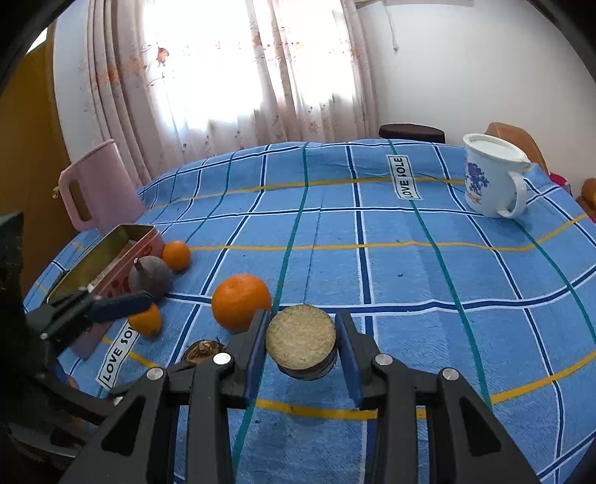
Prompt: Which has the lower depth value, pixel <314, 205> or pixel <387, 89>?
[A] pixel <314, 205>
[B] pixel <387, 89>
Response: A

Prompt: Based on this photo, what's the distance between pixel <314, 205> and pixel <160, 336>?
[A] 88.7 cm
[B] 24.6 cm
[C] 46.7 cm
Response: B

Prompt: Quick one: pixel <358, 440> nearer the lens than pixel <406, 312>?
[A] Yes
[B] No
Response: A

Prompt: pixel <455, 340> further than 6 cm from cam
[A] No
[B] Yes
Response: B

Prompt: How far is pixel <375, 411> from where the picture was taken?
[A] 49.1 cm
[B] 29.4 cm
[C] 10.6 cm
[D] 17.7 cm
Response: C

Prompt: I need to know if pixel <160, 336> is closer than 40 cm to the camera.
[A] No
[B] Yes
Response: B

